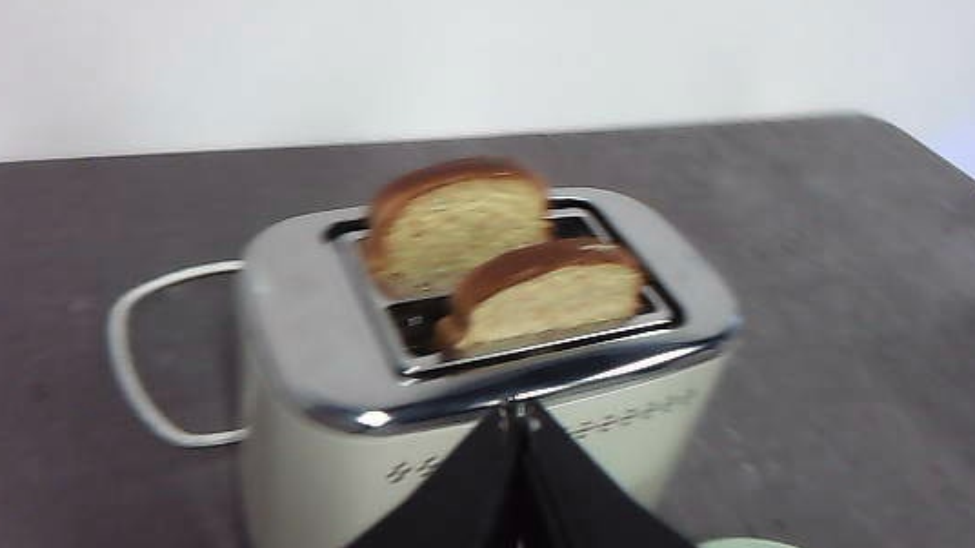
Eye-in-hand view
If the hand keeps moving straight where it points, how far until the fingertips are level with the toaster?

194 millimeters

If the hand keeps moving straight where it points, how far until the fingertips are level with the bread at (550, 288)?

246 millimeters

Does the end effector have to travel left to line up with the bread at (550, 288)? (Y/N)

N

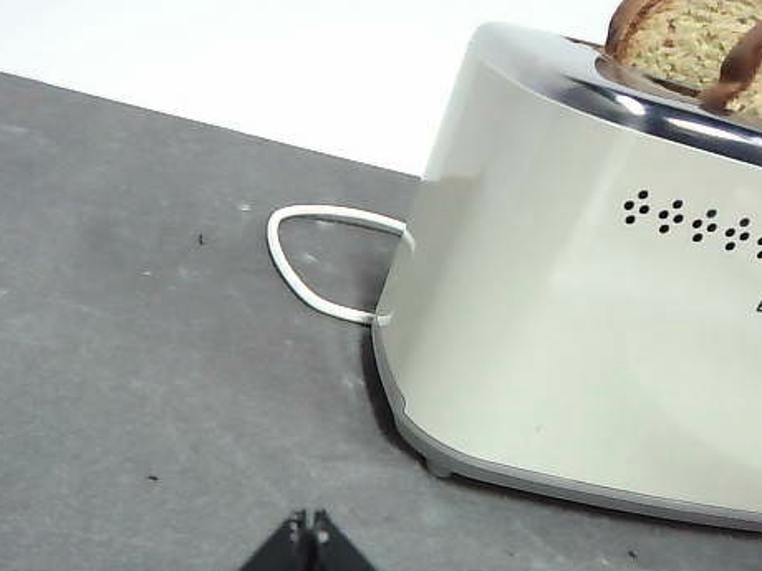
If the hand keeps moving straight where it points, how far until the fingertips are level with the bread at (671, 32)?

263 millimeters

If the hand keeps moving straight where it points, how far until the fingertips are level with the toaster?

179 millimeters

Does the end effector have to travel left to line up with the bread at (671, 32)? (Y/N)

N

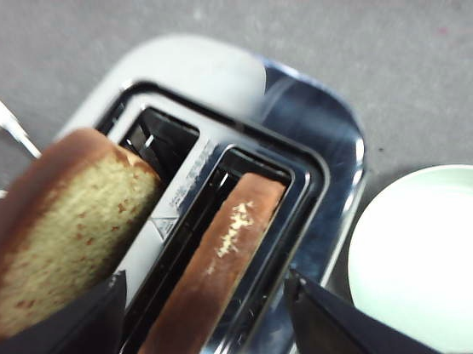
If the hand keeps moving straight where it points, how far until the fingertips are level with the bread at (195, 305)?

20 millimeters

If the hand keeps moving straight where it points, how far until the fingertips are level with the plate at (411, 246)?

203 millimeters

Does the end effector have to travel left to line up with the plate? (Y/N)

N

